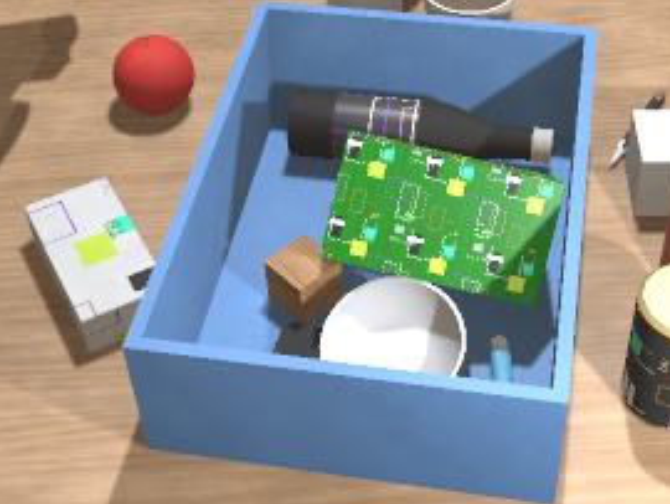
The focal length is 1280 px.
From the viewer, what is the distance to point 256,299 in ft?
3.453

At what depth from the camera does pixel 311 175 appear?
115.0 cm

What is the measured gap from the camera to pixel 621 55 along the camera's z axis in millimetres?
1252

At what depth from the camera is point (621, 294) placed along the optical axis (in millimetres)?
1042

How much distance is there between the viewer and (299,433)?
907mm

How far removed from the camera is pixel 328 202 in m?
1.126

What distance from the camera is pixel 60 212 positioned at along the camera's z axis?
1.080 m

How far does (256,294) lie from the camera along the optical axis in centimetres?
105.6

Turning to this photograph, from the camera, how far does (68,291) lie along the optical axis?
3.342ft
